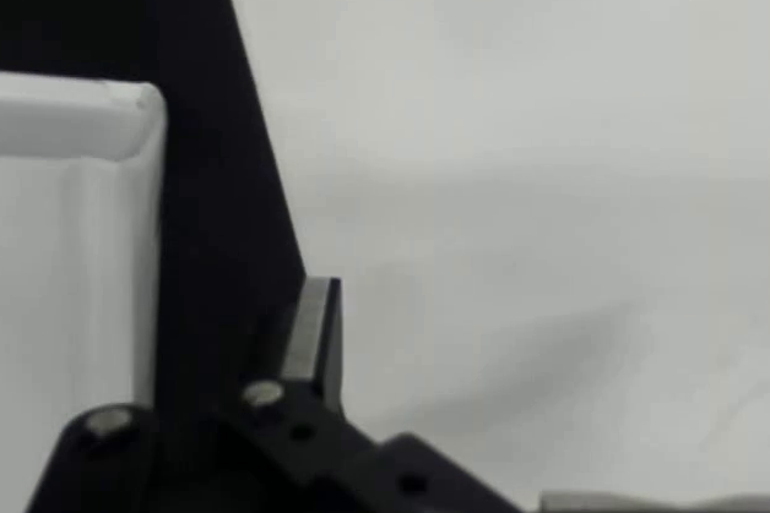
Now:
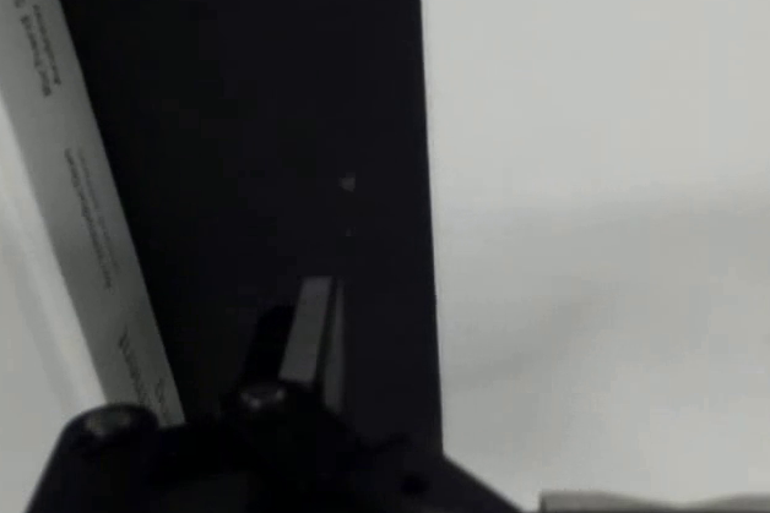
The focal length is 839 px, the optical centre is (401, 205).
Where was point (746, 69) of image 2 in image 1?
[631, 217]
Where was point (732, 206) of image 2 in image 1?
[641, 340]
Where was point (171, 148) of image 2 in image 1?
hidden
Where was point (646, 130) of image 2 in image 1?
[542, 287]
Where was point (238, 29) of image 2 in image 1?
hidden
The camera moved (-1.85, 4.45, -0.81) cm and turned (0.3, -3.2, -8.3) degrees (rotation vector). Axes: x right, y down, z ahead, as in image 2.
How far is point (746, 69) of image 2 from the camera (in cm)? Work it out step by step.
Same point in image 1: (631, 217)
Lens distortion: small
Without the rotation = (631, 217) rotated by (-0.3, 3.2, 8.3) degrees = (678, 259)
Shift in y = 259 − 69 = 190 px
Pixels from centre = 259 − 205 = 54 px
Depth = (focal length × move down − pixels from centre × move ahead) ÷ shift = (839 × 4.45 − 54 × (-0.81)) ÷ 190 = (3733.55 − (-43.74)) ÷ 190 = 3777.29 ÷ 190 = 19.9 cm
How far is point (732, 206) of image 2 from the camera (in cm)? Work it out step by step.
Same point in image 1: (641, 340)
Lens distortion: small
Without the rotation = (641, 340) rotated by (-0.3, 3.2, 8.3) degrees = (670, 384)
Shift in y = 384 − 206 = 178 px
Pixels from centre = 384 − 205 = 179 px
Depth = (focal length × move down − pixels from centre × move ahead) ÷ shift = (839 × 4.45 − 179 × (-0.81)) ÷ 178 = (3733.55 − (-144.99)) ÷ 178 = 3878.54 ÷ 178 = 21.8 cm
